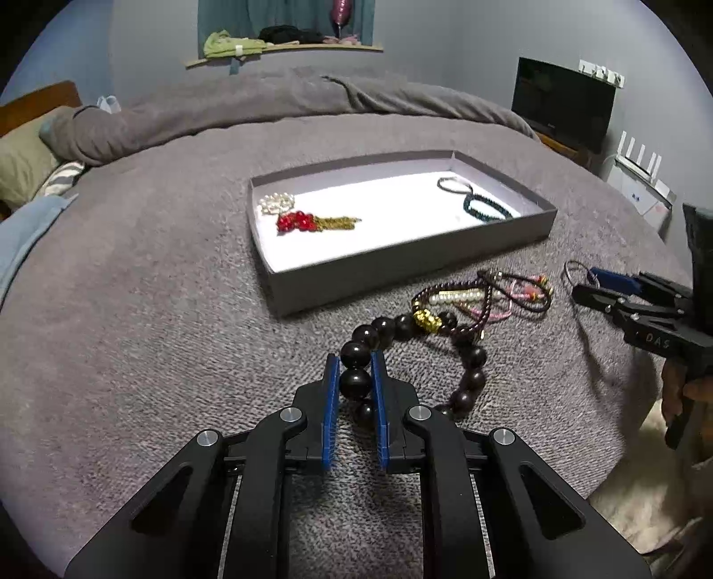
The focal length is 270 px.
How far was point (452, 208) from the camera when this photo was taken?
0.282 metres

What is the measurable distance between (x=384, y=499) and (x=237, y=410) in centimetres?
8.5

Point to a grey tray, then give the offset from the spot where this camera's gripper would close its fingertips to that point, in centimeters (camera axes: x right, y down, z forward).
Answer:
(401, 267), offset (3.0, -5.3, 5.2)

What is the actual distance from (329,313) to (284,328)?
30 millimetres

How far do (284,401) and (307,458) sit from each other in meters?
0.069

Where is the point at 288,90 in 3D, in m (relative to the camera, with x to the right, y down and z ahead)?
(-0.200, -0.600, 0.624)

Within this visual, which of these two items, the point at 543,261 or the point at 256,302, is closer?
the point at 256,302

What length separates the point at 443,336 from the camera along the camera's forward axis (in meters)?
0.160

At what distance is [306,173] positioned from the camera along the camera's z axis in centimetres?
29.7

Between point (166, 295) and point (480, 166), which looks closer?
point (166, 295)

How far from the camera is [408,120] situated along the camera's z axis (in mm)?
644

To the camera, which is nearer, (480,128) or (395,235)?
(395,235)

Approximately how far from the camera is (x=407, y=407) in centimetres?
8.1

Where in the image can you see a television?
(562, 109)

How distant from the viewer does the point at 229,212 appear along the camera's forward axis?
275mm

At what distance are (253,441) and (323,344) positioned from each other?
0.306ft

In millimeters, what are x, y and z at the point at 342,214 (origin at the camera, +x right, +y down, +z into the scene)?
(-14, -82, 273)

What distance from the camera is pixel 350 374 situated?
0.117 meters

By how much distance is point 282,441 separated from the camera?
0.219ft
